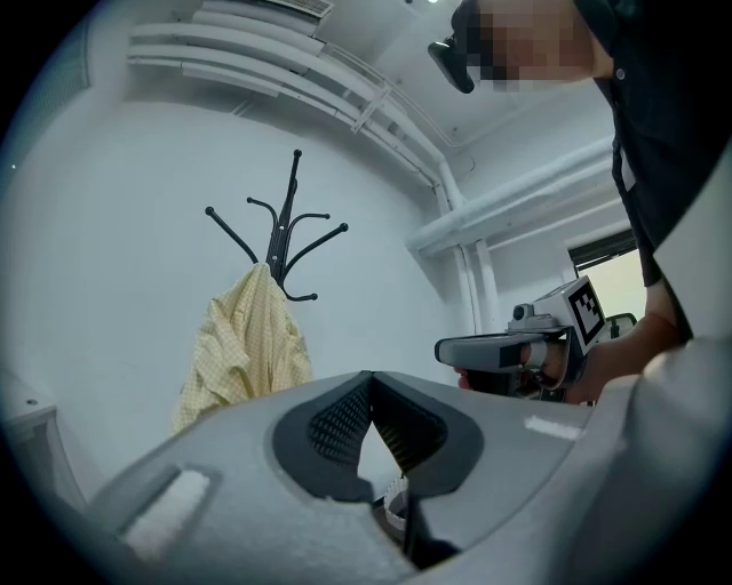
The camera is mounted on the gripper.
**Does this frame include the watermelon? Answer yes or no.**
no

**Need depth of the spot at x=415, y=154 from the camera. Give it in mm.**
1397

